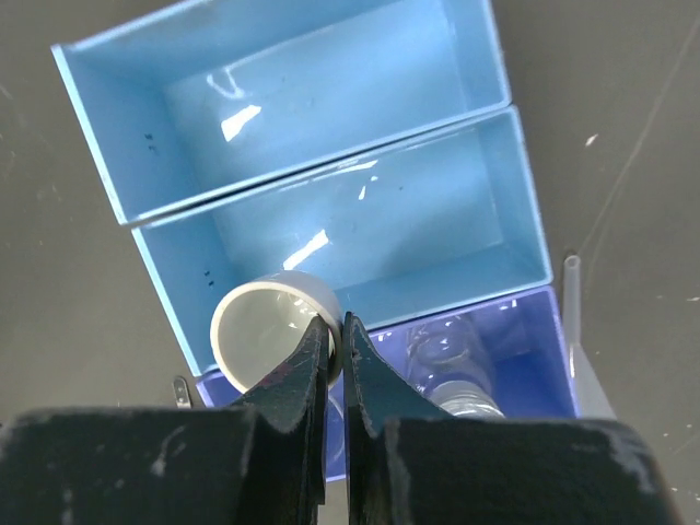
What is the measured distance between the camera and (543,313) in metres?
0.197

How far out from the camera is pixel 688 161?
224mm

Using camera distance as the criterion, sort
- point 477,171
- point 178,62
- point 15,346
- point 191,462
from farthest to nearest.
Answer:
point 15,346 > point 477,171 > point 178,62 > point 191,462

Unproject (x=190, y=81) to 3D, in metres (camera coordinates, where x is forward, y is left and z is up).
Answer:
(0.232, 0.087, 0.101)

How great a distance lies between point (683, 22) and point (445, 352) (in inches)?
7.85

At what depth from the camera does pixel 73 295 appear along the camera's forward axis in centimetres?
27.9

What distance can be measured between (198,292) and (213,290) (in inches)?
0.61

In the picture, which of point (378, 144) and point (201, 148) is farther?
point (201, 148)

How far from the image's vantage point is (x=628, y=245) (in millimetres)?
239

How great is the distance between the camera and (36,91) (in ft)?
0.800

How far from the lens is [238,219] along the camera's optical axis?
0.253 meters

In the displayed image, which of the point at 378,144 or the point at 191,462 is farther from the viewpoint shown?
the point at 378,144

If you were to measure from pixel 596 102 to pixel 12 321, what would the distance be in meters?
0.384

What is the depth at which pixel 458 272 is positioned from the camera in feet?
0.719

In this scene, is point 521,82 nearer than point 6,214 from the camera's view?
Yes

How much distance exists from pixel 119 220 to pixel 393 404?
0.151 metres

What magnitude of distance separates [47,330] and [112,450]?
319mm

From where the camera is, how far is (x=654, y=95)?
217mm

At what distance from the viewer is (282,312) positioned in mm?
163

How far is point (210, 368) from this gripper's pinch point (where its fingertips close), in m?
0.088

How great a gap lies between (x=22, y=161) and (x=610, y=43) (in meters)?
0.336

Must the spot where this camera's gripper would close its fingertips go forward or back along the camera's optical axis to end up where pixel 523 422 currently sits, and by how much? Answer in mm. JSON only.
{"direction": "back", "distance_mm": 115}

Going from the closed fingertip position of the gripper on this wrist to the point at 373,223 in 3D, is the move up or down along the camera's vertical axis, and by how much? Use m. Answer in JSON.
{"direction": "up", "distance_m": 0.044}

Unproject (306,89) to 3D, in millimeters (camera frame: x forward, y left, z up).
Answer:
(229, 23, 95)

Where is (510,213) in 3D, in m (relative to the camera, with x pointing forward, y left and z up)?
(0.211, -0.079, 0.026)

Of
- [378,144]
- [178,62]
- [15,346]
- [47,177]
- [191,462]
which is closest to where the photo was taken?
[191,462]

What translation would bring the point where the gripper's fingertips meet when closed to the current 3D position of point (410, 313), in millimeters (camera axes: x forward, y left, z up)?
(39, -30, -1)
